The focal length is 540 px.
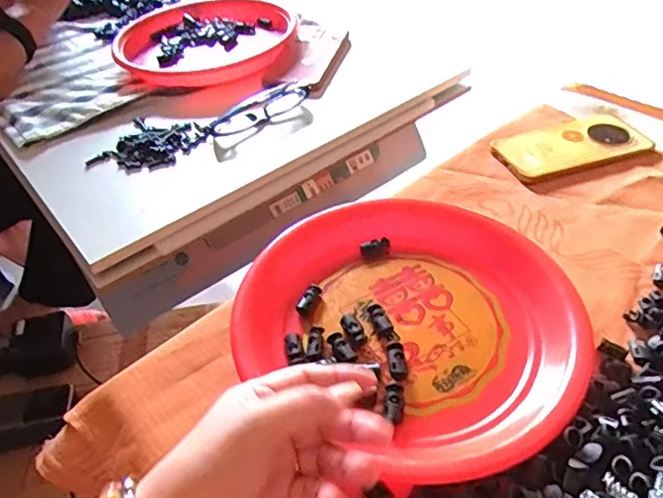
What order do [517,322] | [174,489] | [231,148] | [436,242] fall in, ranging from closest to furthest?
1. [174,489]
2. [517,322]
3. [436,242]
4. [231,148]

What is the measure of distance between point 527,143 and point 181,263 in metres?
0.414

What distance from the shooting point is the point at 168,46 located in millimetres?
787

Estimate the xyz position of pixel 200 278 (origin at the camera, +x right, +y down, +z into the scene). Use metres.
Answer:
(-0.161, 0.037, 0.664)

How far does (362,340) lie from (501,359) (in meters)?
0.104

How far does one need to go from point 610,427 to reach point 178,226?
385 millimetres

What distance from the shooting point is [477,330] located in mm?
421

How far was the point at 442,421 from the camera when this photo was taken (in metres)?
0.370

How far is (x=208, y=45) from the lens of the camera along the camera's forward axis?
789 millimetres

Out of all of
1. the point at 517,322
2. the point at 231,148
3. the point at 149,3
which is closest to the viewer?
the point at 517,322

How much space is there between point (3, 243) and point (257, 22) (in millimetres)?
715

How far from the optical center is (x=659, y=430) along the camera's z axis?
0.333 metres

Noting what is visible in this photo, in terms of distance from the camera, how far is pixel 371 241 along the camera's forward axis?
49.3cm

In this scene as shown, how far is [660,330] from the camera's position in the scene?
15.98 inches

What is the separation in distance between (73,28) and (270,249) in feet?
2.267

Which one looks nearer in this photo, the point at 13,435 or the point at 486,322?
the point at 486,322

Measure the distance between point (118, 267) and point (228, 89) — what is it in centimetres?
30.7

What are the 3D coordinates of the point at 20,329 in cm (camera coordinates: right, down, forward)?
(-45.8, 11.9, 79.3)

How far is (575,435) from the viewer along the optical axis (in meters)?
0.331

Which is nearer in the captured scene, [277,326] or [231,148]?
[277,326]

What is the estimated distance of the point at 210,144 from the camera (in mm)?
607

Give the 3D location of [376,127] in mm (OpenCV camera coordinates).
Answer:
(52, -140, 623)

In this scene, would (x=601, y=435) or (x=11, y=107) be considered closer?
(x=601, y=435)
